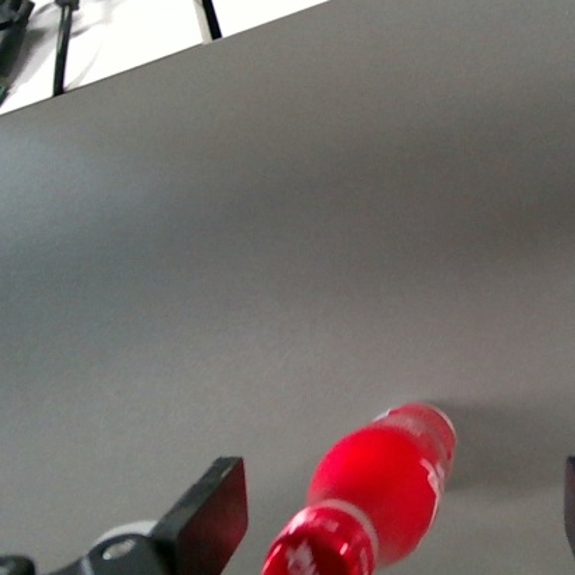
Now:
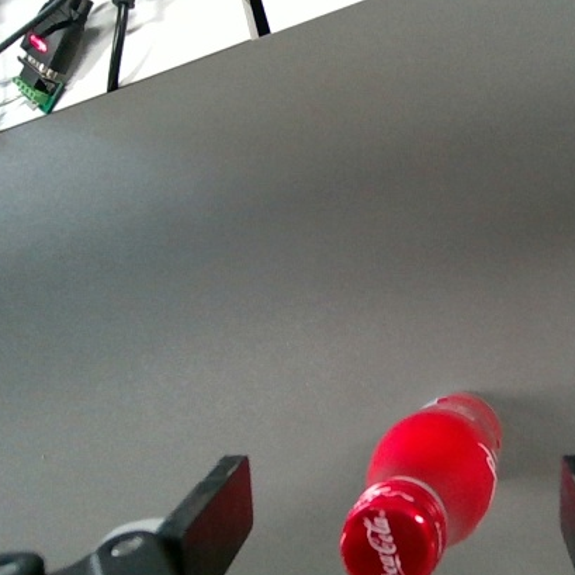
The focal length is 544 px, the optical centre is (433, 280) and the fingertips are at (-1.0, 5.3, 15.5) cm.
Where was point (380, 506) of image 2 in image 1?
[303, 534]
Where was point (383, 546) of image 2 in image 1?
[305, 574]
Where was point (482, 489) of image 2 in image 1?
[422, 509]
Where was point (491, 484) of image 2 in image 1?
[432, 502]
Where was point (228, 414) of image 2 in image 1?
[180, 426]
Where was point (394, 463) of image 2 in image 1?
[328, 485]
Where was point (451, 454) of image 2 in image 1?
[389, 474]
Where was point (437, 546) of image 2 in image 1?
[362, 573]
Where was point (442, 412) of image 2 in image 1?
[386, 428]
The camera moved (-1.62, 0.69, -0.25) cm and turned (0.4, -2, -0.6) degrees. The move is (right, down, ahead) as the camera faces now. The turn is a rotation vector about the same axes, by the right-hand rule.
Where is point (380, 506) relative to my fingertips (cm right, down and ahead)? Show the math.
In image 1: (303, 534)
Lens distortion: small
With the camera's turn undone = (303, 534) rotated by (-0.4, 2, 0.6) degrees = (320, 535)
Shift in x = 320 - 380 = -60 px
Pixels from centre = 320 - 433 = -113 px
Depth = (focal length * move right - pixels from centre * move ahead) / shift = (544 * (-1.62) - (-113) * (-0.25)) / (-60) = (-881.28 - 28.25) / (-60) = -909.53 / (-60) = 15.2 cm
Right of the camera = (x - centre x) * depth / focal length = (380 - 433) * 15.2 / 544 = -1.5 cm
Down from the camera = (y - centre y) * depth / focal length = (506 - 280) * 15.2 / 544 = 6.3 cm
From the fingertips = (right, down, depth) - fingertips = (-1.5, 6.3, 15.2) - (-1.0, 5.3, 15.5) = (-0.5, 1.0, -0.3) cm
Is that point where the fingertips would close? yes
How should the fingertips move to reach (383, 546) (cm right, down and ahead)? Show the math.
In image 1: (305, 574)
Lens distortion: small
With the camera's turn undone = (305, 574) rotated by (-0.4, 2, 0.6) degrees = (321, 575)
Shift in x = 321 - 383 = -62 px
Pixels from centre = 321 - 433 = -112 px
Depth = (focal length * move right - pixels from centre * move ahead) / shift = (544 * (-1.62) - (-112) * (-0.25)) / (-62) = (-881.28 - 28) / (-62) = -909.28 / (-62) = 14.7 cm
Right of the camera = (x - centre x) * depth / focal length = (383 - 433) * 14.7 / 544 = -1.4 cm
Down from the camera = (y - centre y) * depth / focal length = (546 - 280) * 14.7 / 544 = 7.2 cm
From the fingertips = (right, down, depth) - fingertips = (-1.4, 7.2, 14.7) - (-1.0, 5.3, 15.5) = (-0.4, 1.9, -0.8) cm
Is that point where the fingertips would close? maybe
